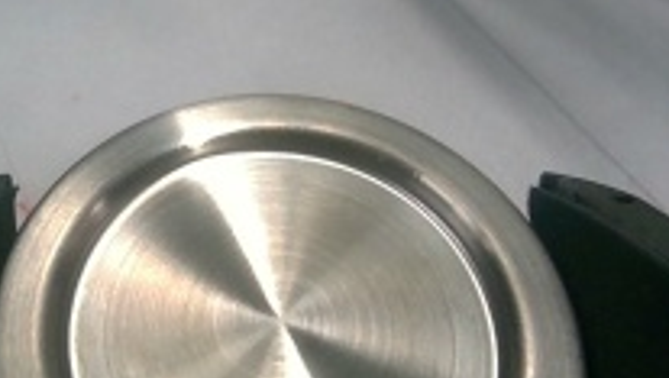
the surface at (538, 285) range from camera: 3 inches.
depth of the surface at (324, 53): 5 inches.
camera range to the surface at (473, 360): 3 inches.
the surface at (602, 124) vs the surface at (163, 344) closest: The surface at (163, 344).
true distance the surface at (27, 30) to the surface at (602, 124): 4 inches.
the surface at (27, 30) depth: 5 inches.
